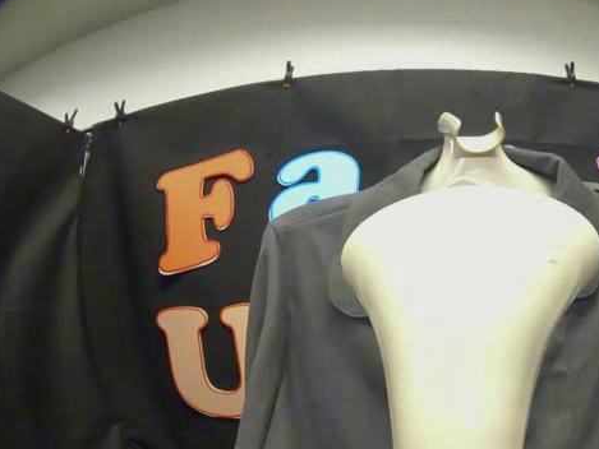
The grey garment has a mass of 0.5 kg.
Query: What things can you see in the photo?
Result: There is a grey garment, a smooth cream-white object with a hook-like top, a dark cloth backdrop, big letters and some small clips.
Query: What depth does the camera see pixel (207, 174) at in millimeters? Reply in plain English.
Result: Pixel (207, 174) appears at a camera distance of 1155 mm.
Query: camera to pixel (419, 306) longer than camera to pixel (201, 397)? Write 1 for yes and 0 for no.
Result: 0
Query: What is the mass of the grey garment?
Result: The grey garment has a mass of 0.5 kg.
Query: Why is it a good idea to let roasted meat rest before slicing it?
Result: Resting helps the meat keep more of its juices when it is cut.
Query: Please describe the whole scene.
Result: A grey collared garment is in the foreground, with a smooth cream-white shape in front of it. Behind them hangs a dark cloth decorated with large colourful letters. Small clips sit along the top edge of the cloth, with a pale wall above.
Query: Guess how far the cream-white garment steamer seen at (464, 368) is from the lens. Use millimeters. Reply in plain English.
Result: The distance between the lens and the cream-white garment steamer seen at (464, 368) is 100 mm.
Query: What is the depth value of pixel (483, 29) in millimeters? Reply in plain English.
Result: The distance between the lens and pixel (483, 29) is 1365 mm.
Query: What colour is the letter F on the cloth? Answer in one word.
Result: Orange
